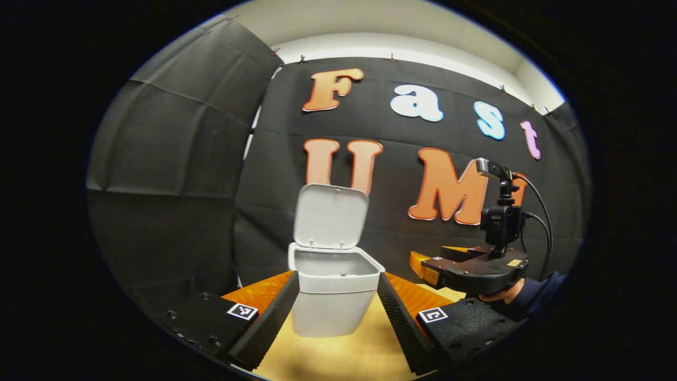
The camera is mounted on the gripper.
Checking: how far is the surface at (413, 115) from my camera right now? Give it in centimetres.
roughly 63.7 cm

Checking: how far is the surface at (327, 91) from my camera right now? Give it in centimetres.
roughly 74.4 cm

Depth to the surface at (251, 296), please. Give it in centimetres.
roughly 8.6 cm

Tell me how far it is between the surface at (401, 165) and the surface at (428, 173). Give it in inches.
roughly 4.8 in

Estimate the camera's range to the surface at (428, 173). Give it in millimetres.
roughly 613 mm

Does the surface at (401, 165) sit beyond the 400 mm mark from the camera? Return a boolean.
true

